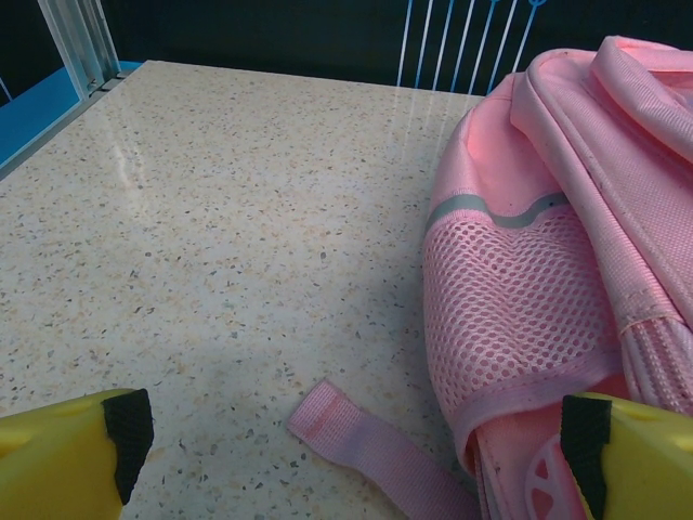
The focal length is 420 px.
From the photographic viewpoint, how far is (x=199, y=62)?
445 millimetres

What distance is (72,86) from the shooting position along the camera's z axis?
1.363 ft

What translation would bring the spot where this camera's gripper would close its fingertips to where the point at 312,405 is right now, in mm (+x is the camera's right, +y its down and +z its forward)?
(-16, 28, 86)

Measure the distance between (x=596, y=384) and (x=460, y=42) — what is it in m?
0.377

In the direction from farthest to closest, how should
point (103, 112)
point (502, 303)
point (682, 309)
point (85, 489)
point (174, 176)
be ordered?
point (103, 112)
point (174, 176)
point (502, 303)
point (682, 309)
point (85, 489)

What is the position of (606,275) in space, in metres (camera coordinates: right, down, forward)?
(0.071, 0.004, 0.114)

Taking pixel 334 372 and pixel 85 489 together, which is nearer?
pixel 85 489

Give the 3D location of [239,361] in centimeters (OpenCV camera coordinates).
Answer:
(-4.9, 4.7, 19.4)

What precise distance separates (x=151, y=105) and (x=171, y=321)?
0.791 feet

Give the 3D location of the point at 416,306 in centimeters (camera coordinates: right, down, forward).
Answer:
(3.7, 2.5, 22.2)

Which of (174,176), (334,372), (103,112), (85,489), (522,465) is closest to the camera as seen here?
(85,489)

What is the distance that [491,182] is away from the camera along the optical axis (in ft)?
0.605

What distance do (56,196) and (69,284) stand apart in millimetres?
85

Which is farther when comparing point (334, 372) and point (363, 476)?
point (334, 372)

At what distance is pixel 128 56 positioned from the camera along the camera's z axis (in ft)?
1.459

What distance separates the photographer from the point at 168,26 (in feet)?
1.385

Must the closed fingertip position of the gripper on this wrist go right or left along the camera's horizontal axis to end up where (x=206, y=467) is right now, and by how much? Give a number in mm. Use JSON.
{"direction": "left", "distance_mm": 55}

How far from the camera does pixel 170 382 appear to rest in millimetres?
184

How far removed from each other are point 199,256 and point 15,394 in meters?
0.103

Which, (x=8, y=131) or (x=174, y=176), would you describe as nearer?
(x=174, y=176)

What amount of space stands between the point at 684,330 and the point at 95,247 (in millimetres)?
265

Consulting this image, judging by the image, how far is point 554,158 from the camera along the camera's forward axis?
153 millimetres

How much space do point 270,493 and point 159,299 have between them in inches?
4.42

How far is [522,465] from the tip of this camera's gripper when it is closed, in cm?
5.9

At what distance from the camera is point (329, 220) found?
0.879 ft

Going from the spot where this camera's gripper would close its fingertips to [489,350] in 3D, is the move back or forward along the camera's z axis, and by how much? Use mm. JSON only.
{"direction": "forward", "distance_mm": 35}

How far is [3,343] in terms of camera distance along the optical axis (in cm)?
19.3
